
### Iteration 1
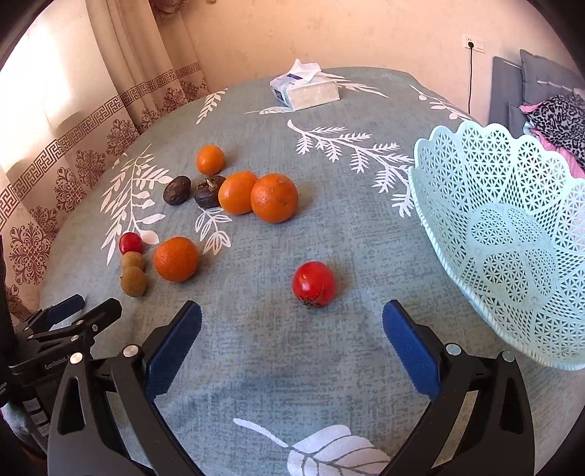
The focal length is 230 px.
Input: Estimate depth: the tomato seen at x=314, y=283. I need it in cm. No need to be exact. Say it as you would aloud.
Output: Thirteen centimetres.

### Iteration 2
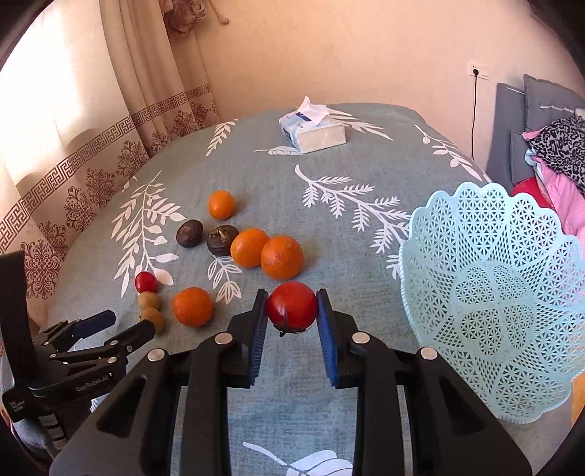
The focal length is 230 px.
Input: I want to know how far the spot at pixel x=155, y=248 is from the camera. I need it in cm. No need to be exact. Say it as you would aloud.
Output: Twenty-eight centimetres.
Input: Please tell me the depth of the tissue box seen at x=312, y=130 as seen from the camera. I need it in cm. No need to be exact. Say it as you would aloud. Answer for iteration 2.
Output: Thirty-five centimetres.
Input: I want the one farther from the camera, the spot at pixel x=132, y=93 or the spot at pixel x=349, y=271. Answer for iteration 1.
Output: The spot at pixel x=132, y=93.
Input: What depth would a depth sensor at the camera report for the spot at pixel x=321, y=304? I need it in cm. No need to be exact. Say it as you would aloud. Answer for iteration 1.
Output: Thirteen centimetres.
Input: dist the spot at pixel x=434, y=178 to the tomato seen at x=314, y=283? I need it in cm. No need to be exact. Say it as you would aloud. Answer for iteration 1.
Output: Twelve centimetres.
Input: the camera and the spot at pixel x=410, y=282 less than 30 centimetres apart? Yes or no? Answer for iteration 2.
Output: Yes.
